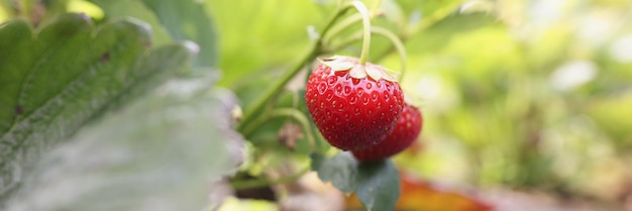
A grasp on the red strawberry seen at (352,102) requires a jaw opening of about 1.1 inches.
The plant stem seen at (291,73) is roughly 0.1 inches across.
The estimate for the length of the strawberry calyx seen at (356,68) is 0.9 inches.
